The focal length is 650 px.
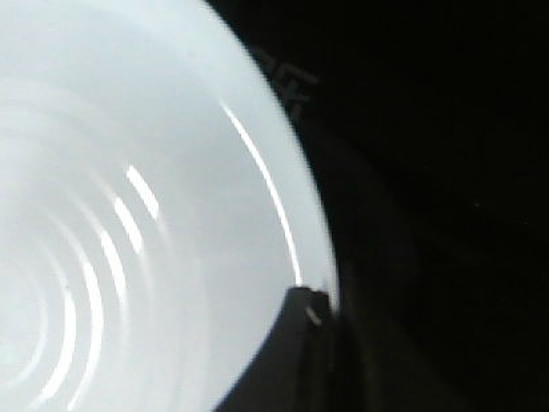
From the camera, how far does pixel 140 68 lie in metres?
0.136

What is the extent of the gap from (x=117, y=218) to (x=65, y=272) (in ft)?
0.052

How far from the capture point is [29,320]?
0.147m

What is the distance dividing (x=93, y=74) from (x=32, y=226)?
3.5 centimetres

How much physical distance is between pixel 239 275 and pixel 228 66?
0.042m

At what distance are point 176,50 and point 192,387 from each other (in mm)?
68

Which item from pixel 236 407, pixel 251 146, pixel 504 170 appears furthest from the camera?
pixel 504 170

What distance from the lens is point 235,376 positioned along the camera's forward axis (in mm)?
131

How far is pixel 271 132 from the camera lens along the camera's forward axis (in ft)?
0.421

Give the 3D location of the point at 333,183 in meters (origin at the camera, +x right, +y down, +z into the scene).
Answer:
(0.017, -0.006, 0.186)

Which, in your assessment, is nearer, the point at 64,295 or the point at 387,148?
the point at 64,295

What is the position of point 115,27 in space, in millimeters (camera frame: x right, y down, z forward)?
(-33, -37, 136)

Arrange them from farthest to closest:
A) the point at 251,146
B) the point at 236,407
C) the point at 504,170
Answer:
1. the point at 504,170
2. the point at 251,146
3. the point at 236,407

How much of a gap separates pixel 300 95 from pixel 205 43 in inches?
2.63

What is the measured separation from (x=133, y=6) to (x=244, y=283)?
6.0 cm

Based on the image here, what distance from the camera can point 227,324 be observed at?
0.136m

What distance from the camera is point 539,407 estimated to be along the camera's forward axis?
0.162 meters

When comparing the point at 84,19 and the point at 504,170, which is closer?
the point at 84,19

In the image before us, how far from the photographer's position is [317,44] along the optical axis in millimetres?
192

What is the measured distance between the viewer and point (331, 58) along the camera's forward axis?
19.0 cm

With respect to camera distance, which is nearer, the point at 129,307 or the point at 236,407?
the point at 236,407

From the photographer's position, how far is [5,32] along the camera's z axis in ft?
0.477

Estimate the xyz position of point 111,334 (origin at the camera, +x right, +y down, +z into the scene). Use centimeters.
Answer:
(-3.4, 2.6, 14.3)
